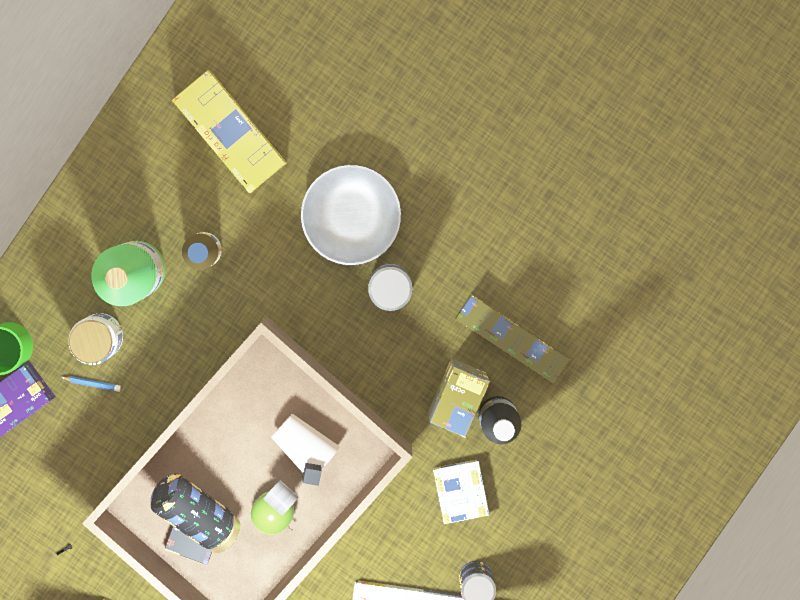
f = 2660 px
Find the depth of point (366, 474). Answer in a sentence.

In camera coordinates, point (366, 474) has a depth of 4.11 m.

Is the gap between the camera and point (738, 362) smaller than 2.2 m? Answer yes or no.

no

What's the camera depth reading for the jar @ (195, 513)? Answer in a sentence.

The photo places the jar @ (195, 513) at a depth of 3.98 m.

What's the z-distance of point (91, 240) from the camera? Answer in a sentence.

The camera sees point (91, 240) at a depth of 4.09 m.

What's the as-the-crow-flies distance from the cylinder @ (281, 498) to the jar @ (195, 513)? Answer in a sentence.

Taking depth into account, the cylinder @ (281, 498) and the jar @ (195, 513) are 0.13 m apart.

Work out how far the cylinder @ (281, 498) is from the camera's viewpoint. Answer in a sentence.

Relative to the camera, the cylinder @ (281, 498) sits at a depth of 4.02 m.

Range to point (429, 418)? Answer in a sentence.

The scene depth at point (429, 418) is 4.00 m.

